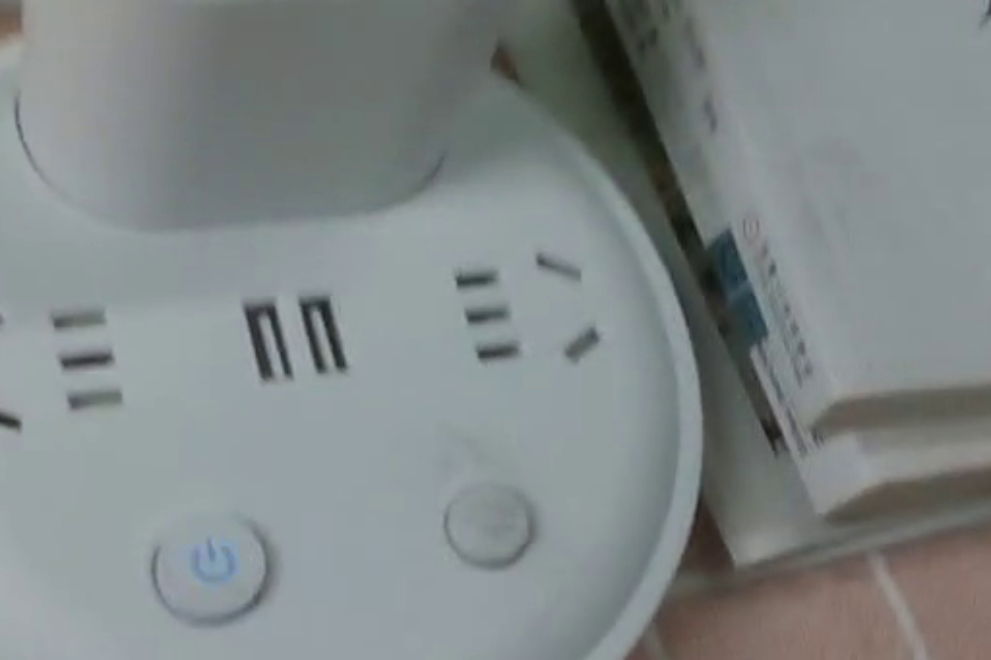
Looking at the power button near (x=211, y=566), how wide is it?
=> 16 mm
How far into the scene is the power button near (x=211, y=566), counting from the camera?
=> 244 mm
